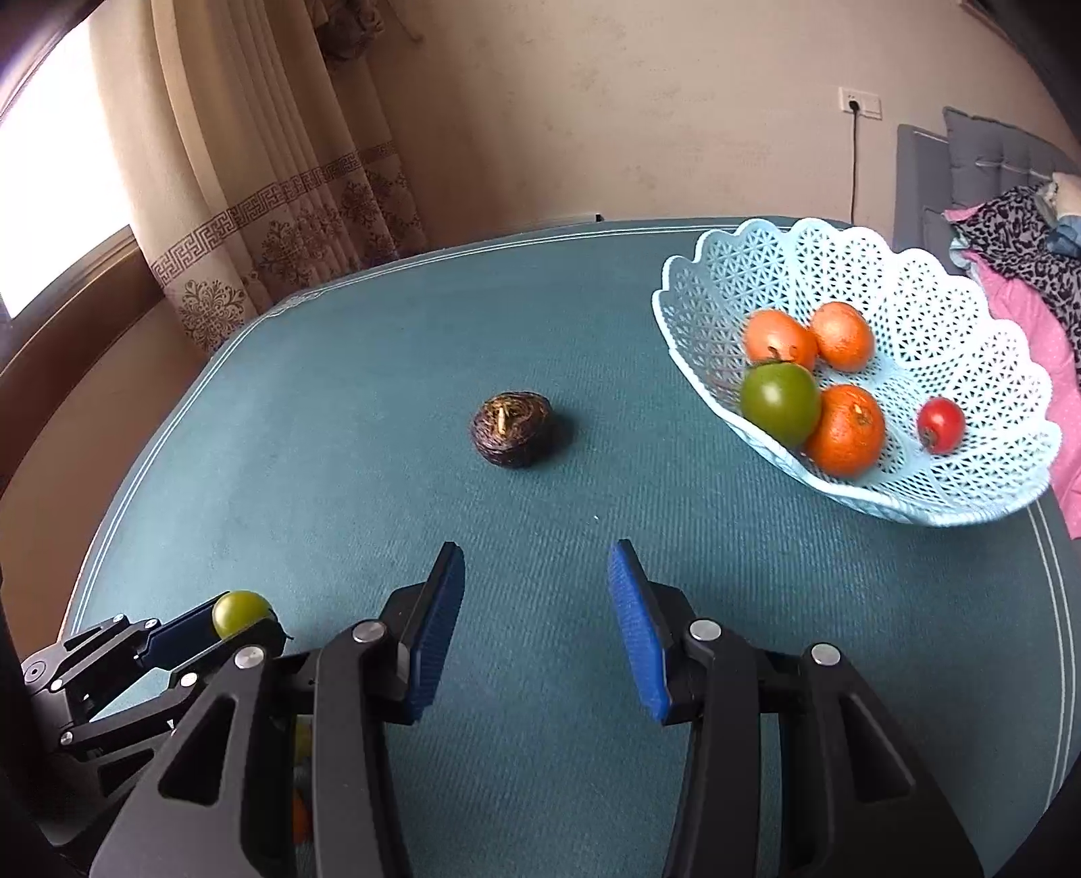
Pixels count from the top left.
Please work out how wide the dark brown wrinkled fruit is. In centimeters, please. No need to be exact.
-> 4 centimetres.
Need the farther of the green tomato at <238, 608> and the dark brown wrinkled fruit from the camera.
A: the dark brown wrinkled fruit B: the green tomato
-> A: the dark brown wrinkled fruit
